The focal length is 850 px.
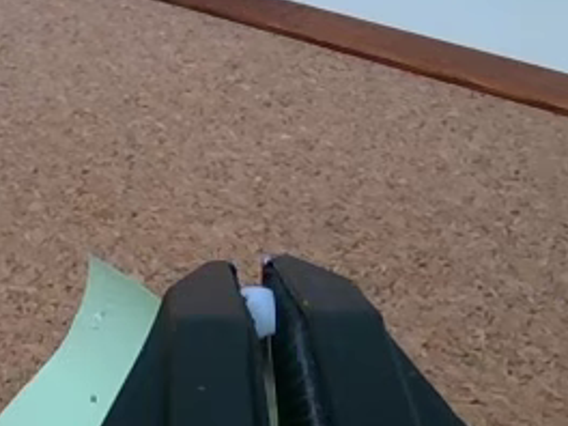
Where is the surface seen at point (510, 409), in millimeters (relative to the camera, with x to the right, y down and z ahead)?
(37, 32, 145)

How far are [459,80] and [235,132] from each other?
65 mm

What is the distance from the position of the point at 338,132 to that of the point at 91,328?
8.4 centimetres

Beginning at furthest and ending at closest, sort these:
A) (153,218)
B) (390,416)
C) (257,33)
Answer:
(257,33) → (153,218) → (390,416)

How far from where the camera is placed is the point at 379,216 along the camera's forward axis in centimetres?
18.3

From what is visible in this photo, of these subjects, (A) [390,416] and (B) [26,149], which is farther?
(B) [26,149]

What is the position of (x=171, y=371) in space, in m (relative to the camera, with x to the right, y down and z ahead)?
(-0.010, 0.014, 0.074)

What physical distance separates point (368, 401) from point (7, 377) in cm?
8.7

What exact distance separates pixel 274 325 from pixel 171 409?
0.077 feet

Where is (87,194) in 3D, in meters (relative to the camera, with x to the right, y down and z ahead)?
(-0.043, -0.004, 0.180)

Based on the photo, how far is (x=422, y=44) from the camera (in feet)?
0.797

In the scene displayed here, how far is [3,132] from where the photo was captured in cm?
19.6

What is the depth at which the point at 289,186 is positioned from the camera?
7.42 inches

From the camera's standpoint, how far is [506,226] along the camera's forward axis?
0.603ft

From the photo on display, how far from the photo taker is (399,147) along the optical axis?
20.4 centimetres

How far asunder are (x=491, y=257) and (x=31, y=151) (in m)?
0.103

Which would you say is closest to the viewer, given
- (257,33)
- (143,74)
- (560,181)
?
(560,181)

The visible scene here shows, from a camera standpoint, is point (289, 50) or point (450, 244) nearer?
point (450, 244)

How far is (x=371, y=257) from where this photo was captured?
17.2cm

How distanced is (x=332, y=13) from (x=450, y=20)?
0.187ft

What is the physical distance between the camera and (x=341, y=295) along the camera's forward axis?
0.291ft

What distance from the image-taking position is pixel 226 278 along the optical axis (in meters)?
0.092

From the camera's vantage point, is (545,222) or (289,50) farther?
(289,50)
